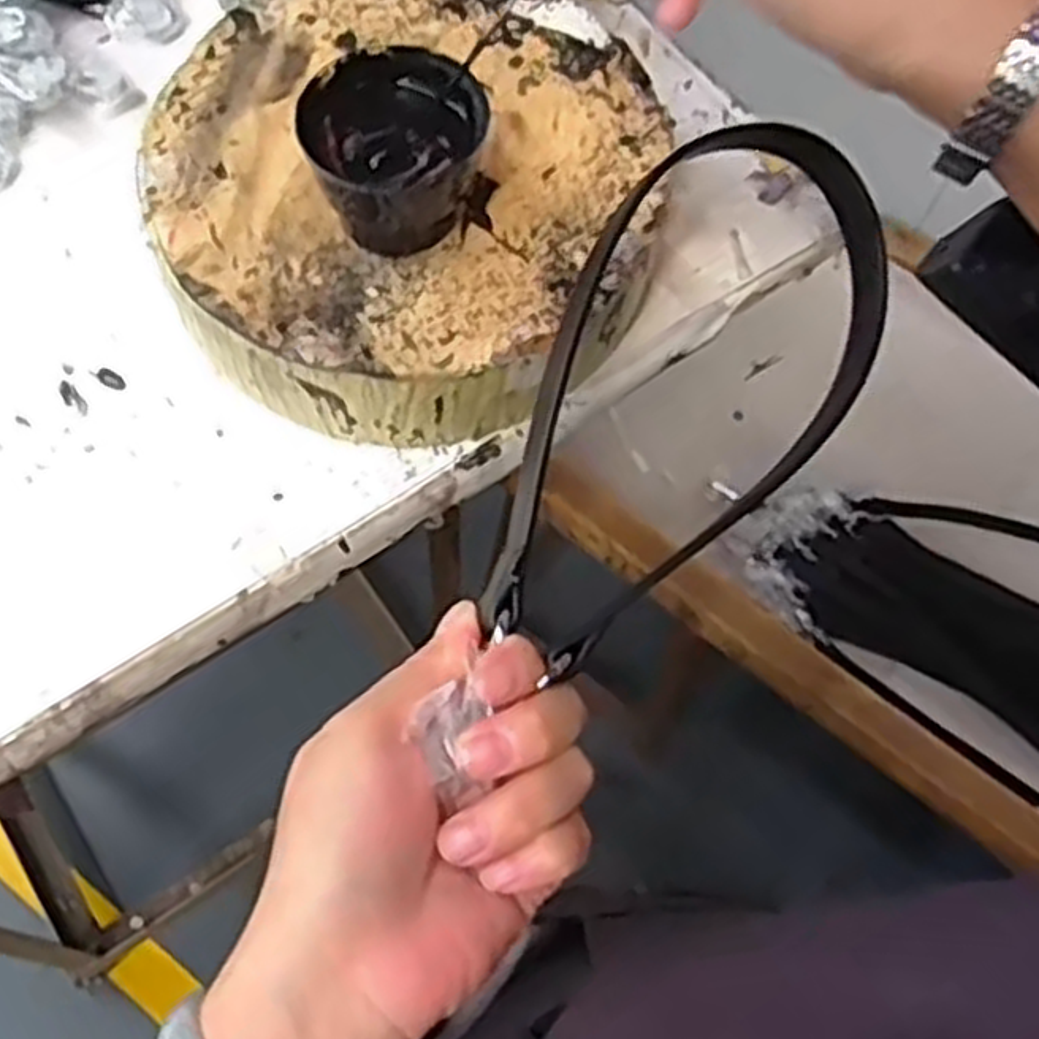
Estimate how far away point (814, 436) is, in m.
0.344
